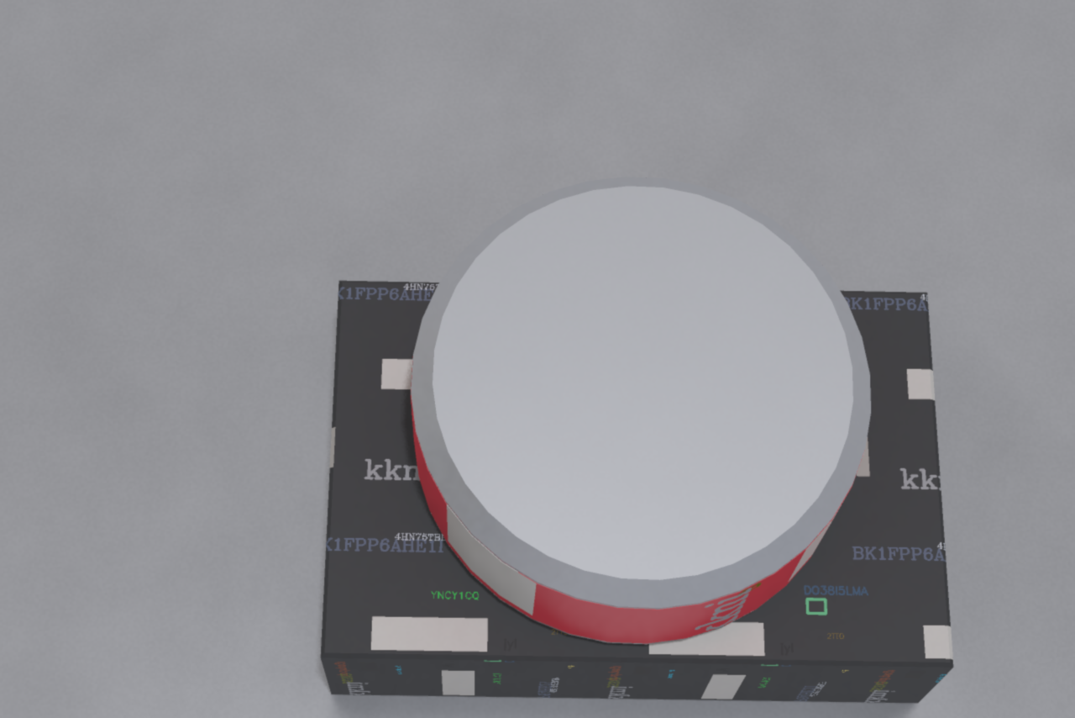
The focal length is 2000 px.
the can located at (x=637, y=409) depth estimate (cm) ... 36.3
pixel (x=826, y=262) depth estimate (cm) ... 45.1
pixel (x=642, y=271) depth estimate (cm) ... 37.3
pixel (x=369, y=356) depth estimate (cm) ... 40.3
pixel (x=893, y=476) depth estimate (cm) ... 39.7
pixel (x=799, y=176) depth estimate (cm) ... 45.9
